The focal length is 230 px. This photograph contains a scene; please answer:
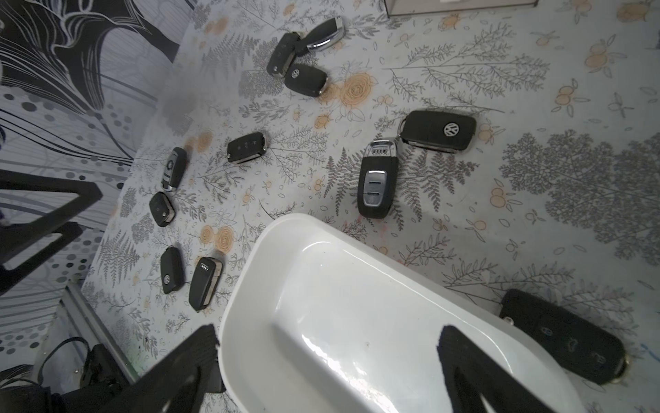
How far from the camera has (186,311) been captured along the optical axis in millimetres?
343

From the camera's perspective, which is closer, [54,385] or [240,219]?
[240,219]

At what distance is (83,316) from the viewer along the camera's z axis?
1.522ft

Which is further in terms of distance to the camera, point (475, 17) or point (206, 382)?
point (475, 17)

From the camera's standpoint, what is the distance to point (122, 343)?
39.2 cm

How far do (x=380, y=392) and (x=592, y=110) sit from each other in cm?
28.3

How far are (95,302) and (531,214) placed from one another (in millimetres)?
704

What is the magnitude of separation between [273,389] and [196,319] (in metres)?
0.181

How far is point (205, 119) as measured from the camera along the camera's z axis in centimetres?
42.1

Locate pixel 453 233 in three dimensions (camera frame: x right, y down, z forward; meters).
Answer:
(0.117, 0.023, 0.212)

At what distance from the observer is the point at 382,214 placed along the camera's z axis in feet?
0.760

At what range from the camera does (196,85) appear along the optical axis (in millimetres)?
458

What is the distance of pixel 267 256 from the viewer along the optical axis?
0.238 meters

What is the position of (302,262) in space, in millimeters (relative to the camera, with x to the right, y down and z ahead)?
(-28, 60, 268)

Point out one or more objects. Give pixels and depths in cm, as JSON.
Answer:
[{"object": "VW key", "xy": [438, 130], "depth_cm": 22.1}, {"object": "silver-faced Audi key", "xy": [376, 186], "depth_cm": 23.8}]

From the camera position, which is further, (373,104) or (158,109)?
(158,109)

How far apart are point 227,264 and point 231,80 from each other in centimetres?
29.8

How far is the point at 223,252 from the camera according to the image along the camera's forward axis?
335 mm
